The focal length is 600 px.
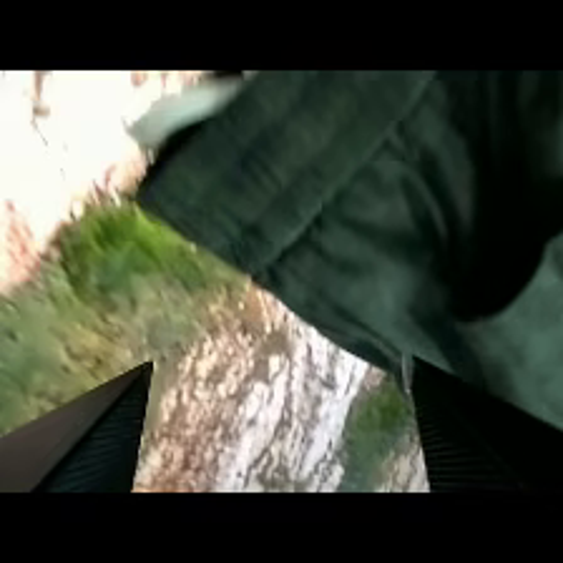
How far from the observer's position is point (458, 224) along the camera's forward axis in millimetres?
283

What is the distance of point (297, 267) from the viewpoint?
0.882 ft

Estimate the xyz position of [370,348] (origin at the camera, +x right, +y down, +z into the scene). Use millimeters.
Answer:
(51, 27, 287)

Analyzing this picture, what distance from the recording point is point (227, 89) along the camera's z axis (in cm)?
24.4

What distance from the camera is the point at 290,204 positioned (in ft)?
0.850

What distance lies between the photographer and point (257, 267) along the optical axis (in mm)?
265

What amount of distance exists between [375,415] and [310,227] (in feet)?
0.327

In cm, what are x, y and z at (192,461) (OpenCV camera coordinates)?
(-3.3, 8.0, 28.3)

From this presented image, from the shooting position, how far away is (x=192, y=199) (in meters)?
0.253

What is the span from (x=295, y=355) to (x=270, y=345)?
0.043ft

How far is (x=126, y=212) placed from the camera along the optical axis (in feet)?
0.821

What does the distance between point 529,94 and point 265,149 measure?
0.126 metres

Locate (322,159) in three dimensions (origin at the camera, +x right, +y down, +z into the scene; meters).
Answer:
(0.026, -0.056, 0.258)

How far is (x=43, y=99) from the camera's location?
234 mm

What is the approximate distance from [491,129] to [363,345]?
0.115 meters

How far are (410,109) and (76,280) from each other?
16.2 centimetres

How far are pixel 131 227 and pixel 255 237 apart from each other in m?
0.052

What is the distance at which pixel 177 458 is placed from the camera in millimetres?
281
